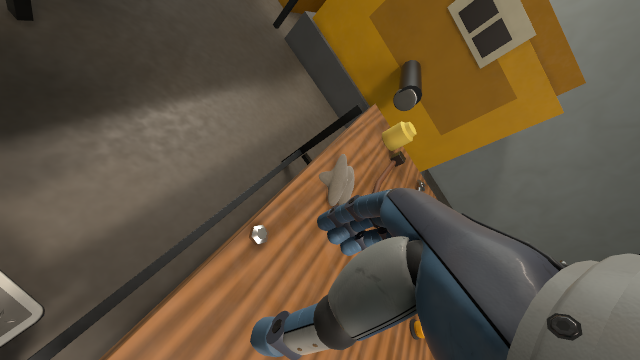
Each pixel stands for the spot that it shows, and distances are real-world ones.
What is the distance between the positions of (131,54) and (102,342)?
1340 millimetres

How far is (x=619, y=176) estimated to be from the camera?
10.204 feet

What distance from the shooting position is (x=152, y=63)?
4.198 ft

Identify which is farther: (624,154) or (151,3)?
(624,154)

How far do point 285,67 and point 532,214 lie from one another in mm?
4580

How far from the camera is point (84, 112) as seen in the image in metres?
0.981

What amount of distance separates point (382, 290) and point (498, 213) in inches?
202.18

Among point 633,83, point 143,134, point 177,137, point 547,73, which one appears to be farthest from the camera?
point 633,83

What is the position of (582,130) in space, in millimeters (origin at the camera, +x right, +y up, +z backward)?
(3545, 668, -3044)

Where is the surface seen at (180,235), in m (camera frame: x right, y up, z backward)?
(-0.653, -0.260, -1.055)

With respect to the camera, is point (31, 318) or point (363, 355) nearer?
point (363, 355)

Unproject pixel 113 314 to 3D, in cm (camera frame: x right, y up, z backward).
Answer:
(-74.8, -48.7, -81.7)

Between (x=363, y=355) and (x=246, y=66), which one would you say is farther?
(x=246, y=66)

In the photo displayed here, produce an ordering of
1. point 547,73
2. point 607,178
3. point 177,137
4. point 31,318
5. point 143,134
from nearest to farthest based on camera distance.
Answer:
point 31,318 < point 143,134 < point 177,137 < point 547,73 < point 607,178

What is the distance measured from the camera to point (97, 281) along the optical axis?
82.0 cm

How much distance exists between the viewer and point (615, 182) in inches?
124.37

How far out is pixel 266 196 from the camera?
147.4 cm

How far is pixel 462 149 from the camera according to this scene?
2221 millimetres

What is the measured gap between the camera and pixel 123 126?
3.487 ft

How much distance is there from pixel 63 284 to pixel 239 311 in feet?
2.723

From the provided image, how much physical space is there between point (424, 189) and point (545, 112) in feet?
5.001

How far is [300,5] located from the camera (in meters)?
2.756

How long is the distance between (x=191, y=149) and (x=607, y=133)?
481.4cm
